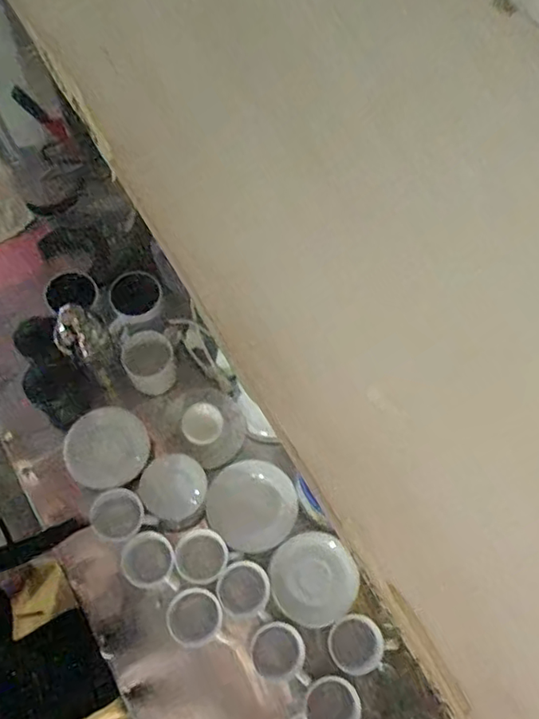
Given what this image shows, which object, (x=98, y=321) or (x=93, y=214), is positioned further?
(x=93, y=214)

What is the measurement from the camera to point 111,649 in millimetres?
983

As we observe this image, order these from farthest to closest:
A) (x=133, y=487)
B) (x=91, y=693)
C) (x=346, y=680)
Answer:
(x=91, y=693)
(x=133, y=487)
(x=346, y=680)

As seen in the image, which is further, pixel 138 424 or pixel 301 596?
pixel 138 424

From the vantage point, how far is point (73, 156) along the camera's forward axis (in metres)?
0.979

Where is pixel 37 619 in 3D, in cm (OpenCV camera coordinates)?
(-49.3, 55.1, 121.0)

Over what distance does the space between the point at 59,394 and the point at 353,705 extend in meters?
0.729

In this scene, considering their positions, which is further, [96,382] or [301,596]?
[96,382]

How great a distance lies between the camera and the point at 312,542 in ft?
3.124

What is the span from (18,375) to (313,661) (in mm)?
701

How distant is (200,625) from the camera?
97.2cm

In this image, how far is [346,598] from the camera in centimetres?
92.9

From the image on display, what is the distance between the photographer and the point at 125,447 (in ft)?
3.449

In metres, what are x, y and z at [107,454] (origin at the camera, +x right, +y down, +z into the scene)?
(-0.294, 0.173, 1.050)

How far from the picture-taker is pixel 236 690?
0.963m

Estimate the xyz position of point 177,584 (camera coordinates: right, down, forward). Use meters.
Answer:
(-0.150, 0.365, 0.931)

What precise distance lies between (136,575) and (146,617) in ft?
0.397

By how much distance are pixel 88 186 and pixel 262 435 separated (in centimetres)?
52.8

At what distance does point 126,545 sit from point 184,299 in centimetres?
43.4

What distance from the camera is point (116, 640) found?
0.984 m

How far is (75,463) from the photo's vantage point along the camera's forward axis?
1.040m

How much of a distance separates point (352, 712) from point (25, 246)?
40.90 inches

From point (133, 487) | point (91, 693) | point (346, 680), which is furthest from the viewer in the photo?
point (91, 693)
